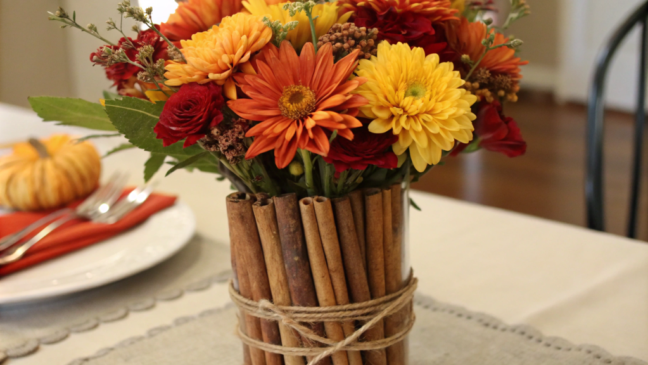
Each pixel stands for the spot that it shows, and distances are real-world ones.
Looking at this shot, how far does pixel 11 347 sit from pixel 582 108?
413cm

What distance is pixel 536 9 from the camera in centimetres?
430

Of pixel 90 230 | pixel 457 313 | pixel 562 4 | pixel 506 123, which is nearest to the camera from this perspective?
pixel 506 123

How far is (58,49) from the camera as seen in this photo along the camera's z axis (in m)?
3.03

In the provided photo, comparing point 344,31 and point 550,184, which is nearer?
point 344,31

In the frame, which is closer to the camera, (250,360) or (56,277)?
(250,360)

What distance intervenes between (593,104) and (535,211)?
1550 mm

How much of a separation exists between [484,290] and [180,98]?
1.47 feet

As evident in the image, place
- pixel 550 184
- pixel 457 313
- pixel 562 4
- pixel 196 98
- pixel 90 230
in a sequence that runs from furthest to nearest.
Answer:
pixel 562 4 > pixel 550 184 > pixel 90 230 > pixel 457 313 > pixel 196 98

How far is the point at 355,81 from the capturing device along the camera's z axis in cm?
35

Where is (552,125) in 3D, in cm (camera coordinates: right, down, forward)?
(149, -37, 362)

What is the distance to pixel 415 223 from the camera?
84 cm

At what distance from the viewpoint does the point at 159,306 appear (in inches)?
25.7

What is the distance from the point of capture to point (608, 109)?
148 inches

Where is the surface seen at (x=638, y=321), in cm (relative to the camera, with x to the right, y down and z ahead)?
(32, 14, 57)

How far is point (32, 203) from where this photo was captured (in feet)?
2.81

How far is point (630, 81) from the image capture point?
11.9 ft

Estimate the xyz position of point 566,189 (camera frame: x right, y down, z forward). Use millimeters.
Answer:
(1139, 34, 2604)

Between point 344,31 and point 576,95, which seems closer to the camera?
point 344,31

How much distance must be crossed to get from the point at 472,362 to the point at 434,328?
7cm

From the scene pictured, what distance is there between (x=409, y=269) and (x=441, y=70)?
189mm

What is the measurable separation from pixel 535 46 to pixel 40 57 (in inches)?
139

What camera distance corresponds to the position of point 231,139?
0.36 m
